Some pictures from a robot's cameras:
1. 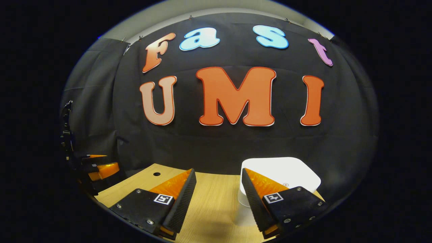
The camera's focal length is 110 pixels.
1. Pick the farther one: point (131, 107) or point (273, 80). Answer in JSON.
{"value": "point (131, 107)"}
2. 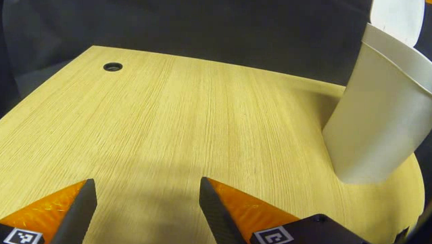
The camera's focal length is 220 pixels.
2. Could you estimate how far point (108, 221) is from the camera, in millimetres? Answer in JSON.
{"value_mm": 224}
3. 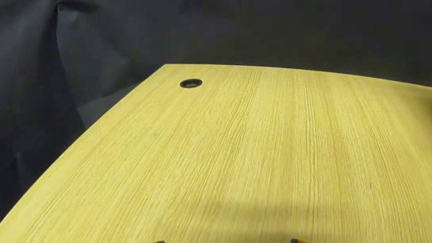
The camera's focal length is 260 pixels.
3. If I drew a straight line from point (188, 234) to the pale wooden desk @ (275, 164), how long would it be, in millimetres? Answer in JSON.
{"value_mm": 160}
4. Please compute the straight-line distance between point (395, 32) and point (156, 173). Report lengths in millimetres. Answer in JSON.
{"value_mm": 608}
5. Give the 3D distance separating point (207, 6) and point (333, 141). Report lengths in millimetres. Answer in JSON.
{"value_mm": 443}
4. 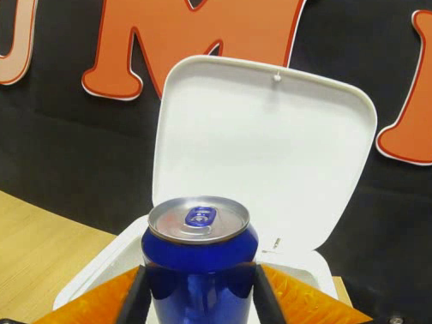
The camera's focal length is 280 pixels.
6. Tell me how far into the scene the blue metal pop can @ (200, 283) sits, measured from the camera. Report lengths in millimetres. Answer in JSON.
{"value_mm": 112}
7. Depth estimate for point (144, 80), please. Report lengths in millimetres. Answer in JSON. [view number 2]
{"value_mm": 475}
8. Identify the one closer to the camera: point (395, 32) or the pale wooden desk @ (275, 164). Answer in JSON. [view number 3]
{"value": "pale wooden desk @ (275, 164)"}
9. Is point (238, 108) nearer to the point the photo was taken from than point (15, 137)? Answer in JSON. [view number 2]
{"value": false}
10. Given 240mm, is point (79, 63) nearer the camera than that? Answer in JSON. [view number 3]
{"value": false}
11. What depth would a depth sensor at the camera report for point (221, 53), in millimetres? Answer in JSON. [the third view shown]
{"value_mm": 628}
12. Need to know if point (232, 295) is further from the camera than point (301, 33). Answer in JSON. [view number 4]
{"value": false}
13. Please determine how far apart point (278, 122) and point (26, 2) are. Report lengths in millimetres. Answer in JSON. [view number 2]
{"value_mm": 732}
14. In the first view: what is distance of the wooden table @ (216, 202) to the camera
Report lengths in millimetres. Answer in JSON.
{"value_mm": 360}
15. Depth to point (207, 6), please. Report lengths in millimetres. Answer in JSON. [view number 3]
{"value_mm": 550}
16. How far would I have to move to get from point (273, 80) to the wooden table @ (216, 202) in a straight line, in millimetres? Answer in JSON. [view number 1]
{"value_mm": 641}
